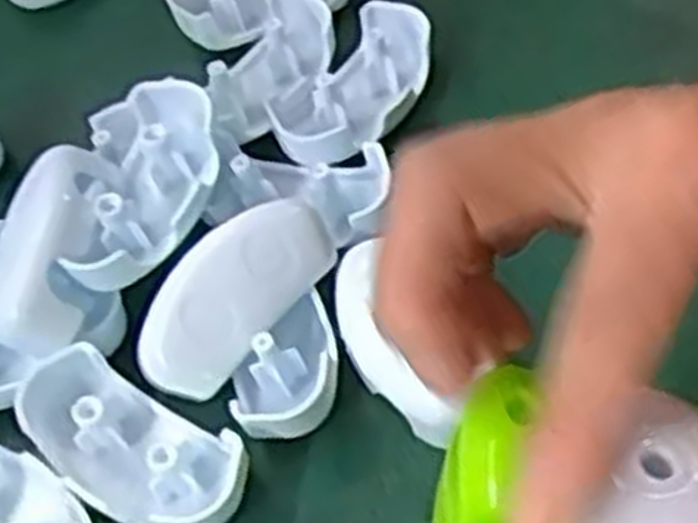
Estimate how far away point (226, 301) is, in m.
0.323
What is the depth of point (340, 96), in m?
0.376
